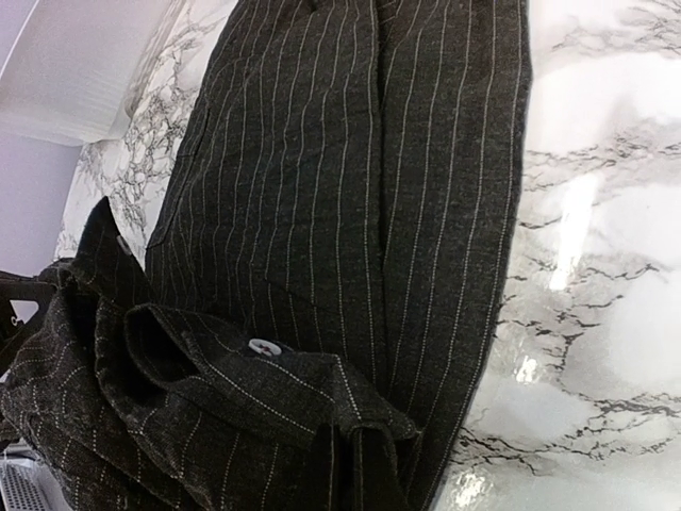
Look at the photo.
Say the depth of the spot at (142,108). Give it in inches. 14.2 in
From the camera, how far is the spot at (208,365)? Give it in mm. 118 mm
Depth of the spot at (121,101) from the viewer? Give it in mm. 351 mm
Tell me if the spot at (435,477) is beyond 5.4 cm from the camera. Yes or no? yes
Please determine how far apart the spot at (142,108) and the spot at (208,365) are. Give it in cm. 36.2 cm
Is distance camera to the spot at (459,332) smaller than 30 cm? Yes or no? yes
